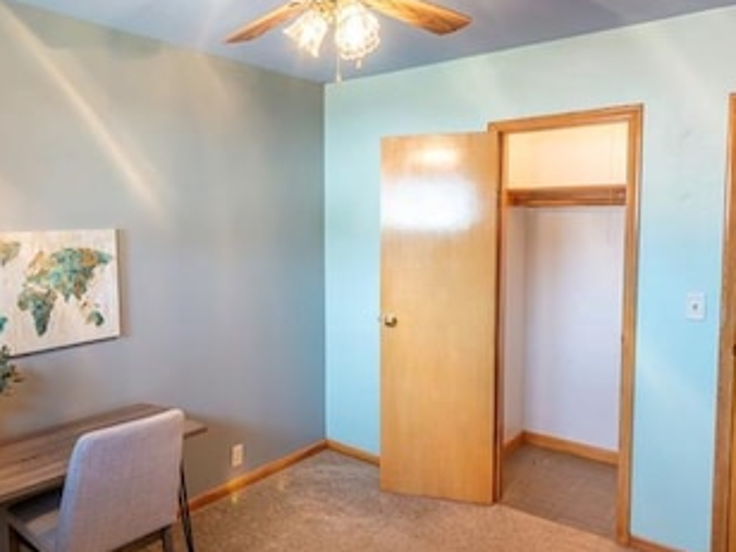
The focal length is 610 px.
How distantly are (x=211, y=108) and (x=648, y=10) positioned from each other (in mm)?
2012

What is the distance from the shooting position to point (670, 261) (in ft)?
9.26

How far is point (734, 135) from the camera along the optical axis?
8.58 feet

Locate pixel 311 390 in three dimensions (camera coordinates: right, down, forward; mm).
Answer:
(-386, 722, 3854)

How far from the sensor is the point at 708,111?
2680 mm

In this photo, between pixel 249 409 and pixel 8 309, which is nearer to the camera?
pixel 8 309

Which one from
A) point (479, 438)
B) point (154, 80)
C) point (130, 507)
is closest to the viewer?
point (130, 507)

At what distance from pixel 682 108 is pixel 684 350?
1036 millimetres

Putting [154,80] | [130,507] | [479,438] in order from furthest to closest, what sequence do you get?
[479,438]
[154,80]
[130,507]

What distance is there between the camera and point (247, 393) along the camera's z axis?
11.1 ft

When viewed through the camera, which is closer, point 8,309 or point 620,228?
point 8,309

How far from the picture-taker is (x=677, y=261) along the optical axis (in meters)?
2.81

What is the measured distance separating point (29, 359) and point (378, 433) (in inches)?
83.2

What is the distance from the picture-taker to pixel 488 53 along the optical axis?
10.4ft

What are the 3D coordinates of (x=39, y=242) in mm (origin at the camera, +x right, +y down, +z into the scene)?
(-1347, -138, 2328)

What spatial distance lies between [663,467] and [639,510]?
0.78ft

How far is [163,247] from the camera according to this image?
9.39ft

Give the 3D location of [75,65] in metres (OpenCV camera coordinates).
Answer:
(-1.25, -0.89, 2.42)

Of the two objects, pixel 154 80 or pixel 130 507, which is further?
pixel 154 80

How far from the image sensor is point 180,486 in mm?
2255

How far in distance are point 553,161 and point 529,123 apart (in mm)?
1000

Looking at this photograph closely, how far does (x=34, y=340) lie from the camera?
91.5 inches

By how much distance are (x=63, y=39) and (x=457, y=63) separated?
196 centimetres
